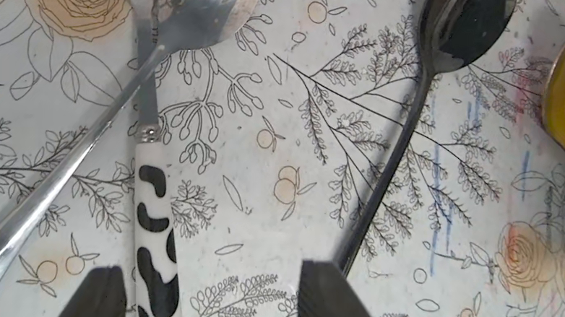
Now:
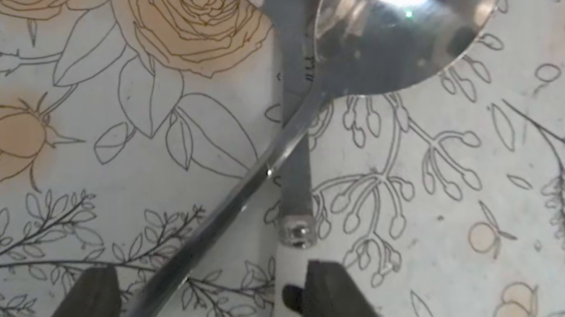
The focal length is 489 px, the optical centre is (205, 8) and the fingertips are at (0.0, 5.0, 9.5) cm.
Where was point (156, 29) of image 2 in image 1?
[54, 10]
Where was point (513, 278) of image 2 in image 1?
[284, 163]
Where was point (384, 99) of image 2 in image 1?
[202, 53]
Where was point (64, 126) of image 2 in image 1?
out of view
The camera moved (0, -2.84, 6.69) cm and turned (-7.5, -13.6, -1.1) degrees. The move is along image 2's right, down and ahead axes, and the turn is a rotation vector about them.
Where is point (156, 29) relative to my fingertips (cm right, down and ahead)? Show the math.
In image 1: (54, 10)
Lens distortion: small
With the camera's turn undone = (54, 10) rotated by (7.5, 13.6, 1.1) degrees = (175, -55)
Shift in y = -55 − 29 = -84 px
Pixels from centre = -55 − 8 = -63 px
Depth = (focal length × move down − pixels from centre × move ahead) ÷ shift = (489 × (-2.84) − (-63) × 6.69) ÷ (-84) = (-1388.76 − (-421.47)) ÷ (-84) = -967.29 ÷ (-84) = 11.5 cm
Right of the camera = (x − centre x) × depth ÷ focal length = (156 − 205) × 11.5 ÷ 489 = -1.2 cm
Down from the camera = (y − centre y) × depth ÷ focal length = (29 − 8) × 11.5 ÷ 489 = 0.5 cm
From the fingertips = (right, down, depth) − fingertips = (-1.2, 0.5, 11.5) − (0.0, 5.0, 9.5) = (-1.2, -4.5, 2.0) cm
Between the fingers? no
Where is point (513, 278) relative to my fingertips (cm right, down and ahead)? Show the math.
In image 1: (284, 163)
Lens distortion: small
With the camera's turn undone = (284, 163) rotated by (7.5, 13.6, 1.1) degrees = (403, 105)
Shift in y = 105 − 278 = -173 px
Pixels from centre = 105 − 8 = 97 px
Depth = (focal length × move down − pixels from centre × move ahead) ÷ shift = (489 × (-2.84) − 97 × 6.69) ÷ (-173) = (-1388.76 − 648.93) ÷ (-173) = -2037.69 ÷ (-173) = 11.8 cm
Right of the camera ≈ 7.4 cm
Down from the camera ≈ 6.1 cm
From the fingertips = (right, down, depth) − fingertips = (7.4, 6.1, 11.8) − (0.0, 5.0, 9.5) = (7.4, 1.1, 2.3) cm
Between the fingers? no
